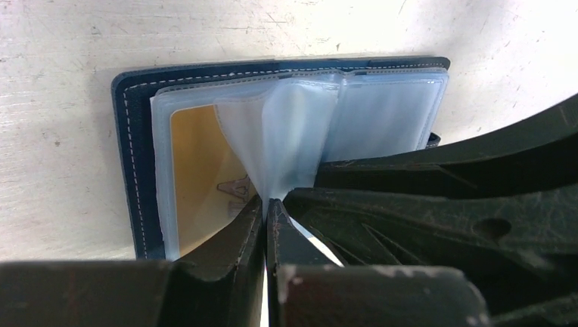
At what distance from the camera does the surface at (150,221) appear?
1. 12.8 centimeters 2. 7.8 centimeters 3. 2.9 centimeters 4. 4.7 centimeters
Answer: 1
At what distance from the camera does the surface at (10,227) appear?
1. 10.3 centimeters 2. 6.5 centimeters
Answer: 1
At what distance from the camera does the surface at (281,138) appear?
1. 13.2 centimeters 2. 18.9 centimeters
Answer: 1
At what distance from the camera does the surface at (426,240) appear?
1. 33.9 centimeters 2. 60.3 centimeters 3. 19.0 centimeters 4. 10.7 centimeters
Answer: 4
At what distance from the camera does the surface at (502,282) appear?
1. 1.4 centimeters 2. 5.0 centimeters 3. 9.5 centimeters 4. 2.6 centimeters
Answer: 3
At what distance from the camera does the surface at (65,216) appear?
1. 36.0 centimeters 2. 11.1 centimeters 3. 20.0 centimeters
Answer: 2
